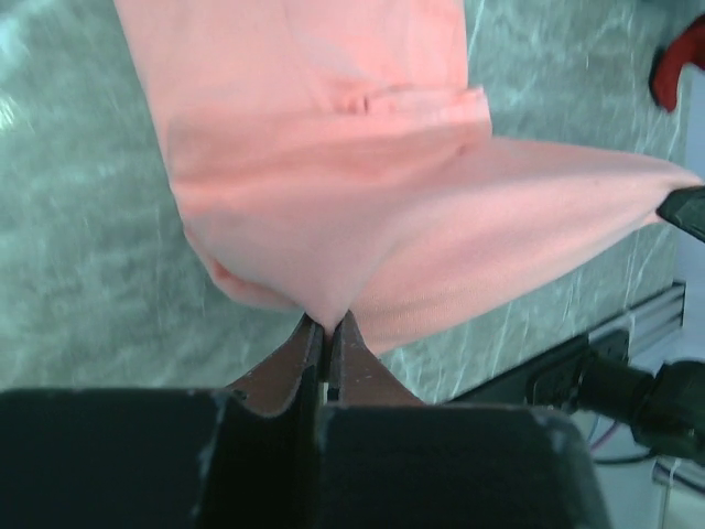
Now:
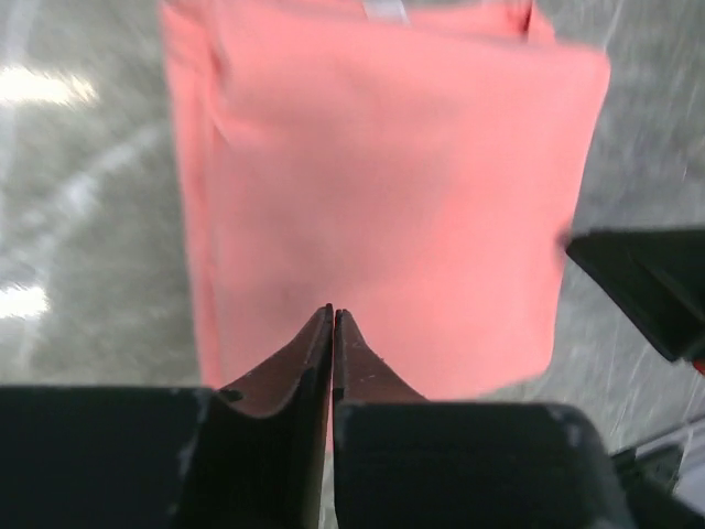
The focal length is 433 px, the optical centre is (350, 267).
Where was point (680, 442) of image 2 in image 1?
[625, 327]
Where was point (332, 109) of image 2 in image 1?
out of view
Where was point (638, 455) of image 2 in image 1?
[591, 339]
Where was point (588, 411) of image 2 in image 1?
[540, 294]
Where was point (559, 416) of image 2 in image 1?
on the gripper
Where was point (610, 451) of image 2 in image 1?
[565, 336]
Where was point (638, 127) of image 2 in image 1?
[539, 14]
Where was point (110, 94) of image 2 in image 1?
out of view
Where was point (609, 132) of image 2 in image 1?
[515, 17]
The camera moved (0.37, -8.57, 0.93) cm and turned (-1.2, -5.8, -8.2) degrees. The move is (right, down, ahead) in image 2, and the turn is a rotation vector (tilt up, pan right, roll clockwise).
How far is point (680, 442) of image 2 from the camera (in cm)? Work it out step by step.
In image 1: (625, 327)
Lens distortion: small
Corrected for the turn = (625, 327) rotated by (1.2, 5.8, 8.2) degrees = (678, 366)
Shift in y = 366 - 442 = -76 px
Pixels from centre = 366 - 267 = 99 px
Depth = (focal length * move down - pixels from centre * move ahead) / shift = (433 * (-8.57) - 99 * 0.93) / (-76) = (-3710.81 - 92.07) / (-76) = -3802.88 / (-76) = 50.0 cm
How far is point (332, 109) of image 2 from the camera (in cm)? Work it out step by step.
In image 1: out of view, so can't triangulate
Estimated depth: about 19.1 cm
